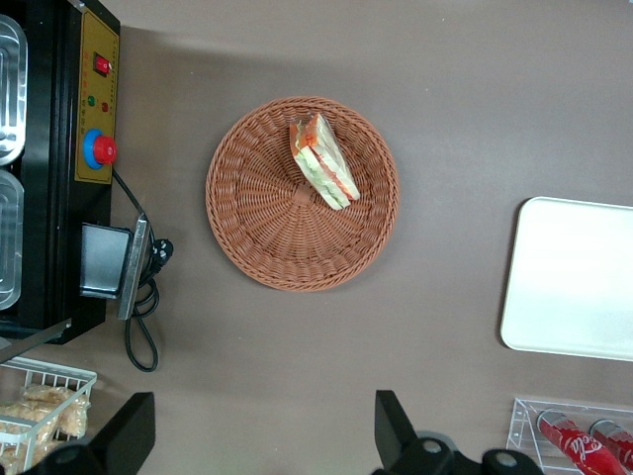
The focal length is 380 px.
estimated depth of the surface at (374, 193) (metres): 0.613
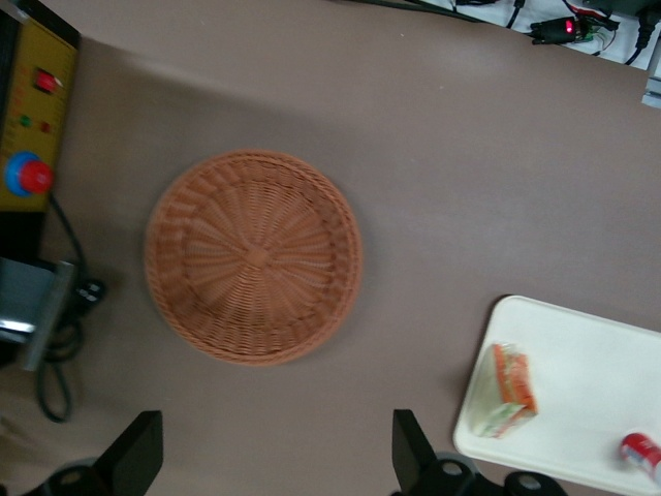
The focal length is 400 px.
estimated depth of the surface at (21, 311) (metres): 0.531
